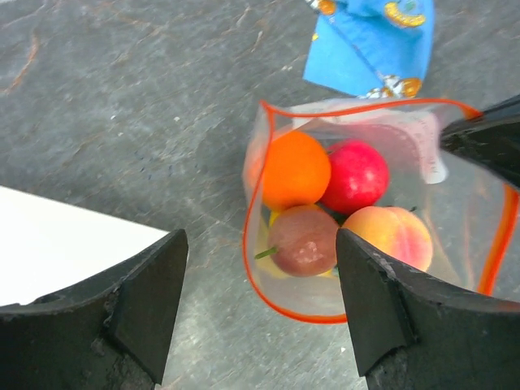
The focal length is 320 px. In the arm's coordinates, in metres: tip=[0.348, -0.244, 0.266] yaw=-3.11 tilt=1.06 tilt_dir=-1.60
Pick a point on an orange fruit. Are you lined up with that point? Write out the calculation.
Orange fruit: pixel (296, 171)
Going straight down, the gripper lands at: (241, 245)
Error right in the image ≈ 0.042 m
Error up in the image ≈ 0.059 m
Image right, in the arm's axes = (cos(yaw), sin(yaw)) = (cos(-3.11), sin(-3.11)) = (-1.000, -0.032)
Image up, in the arm's axes = (-sin(yaw), cos(yaw)) = (0.032, -1.000)
Move = error right × image right + error up × image up = 0.042 × (-1.000, -0.032) + 0.059 × (0.032, -1.000) = (-0.040, -0.060) m
Goal = tip + move = (0.348, -0.244) + (-0.040, -0.060) = (0.308, -0.304) m
Distance to move = √((-0.040)² + (-0.060)²) = 0.072 m
Lined up (within 0.02 m)? 0.072 ≥ 0.02, so no
